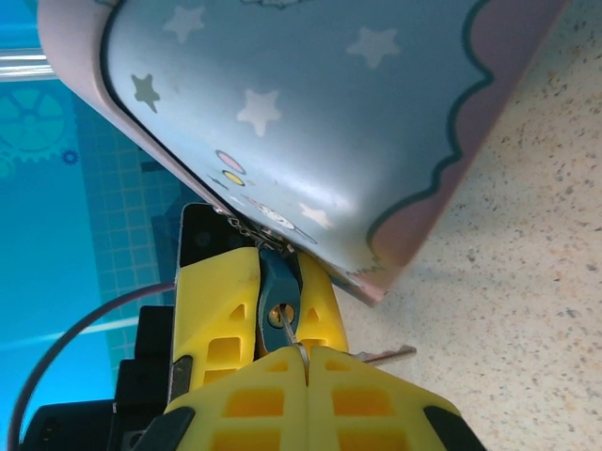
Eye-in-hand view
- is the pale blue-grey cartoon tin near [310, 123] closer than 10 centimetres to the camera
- yes
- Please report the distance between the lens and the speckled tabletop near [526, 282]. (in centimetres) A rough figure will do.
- I'd estimate 20 centimetres.
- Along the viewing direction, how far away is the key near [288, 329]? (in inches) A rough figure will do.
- It's about 4 inches away.
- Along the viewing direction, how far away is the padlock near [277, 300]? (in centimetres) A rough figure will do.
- That's 11 centimetres.
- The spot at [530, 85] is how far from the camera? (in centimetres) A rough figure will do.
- I'd say 18 centimetres.
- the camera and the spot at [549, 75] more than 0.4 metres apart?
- no
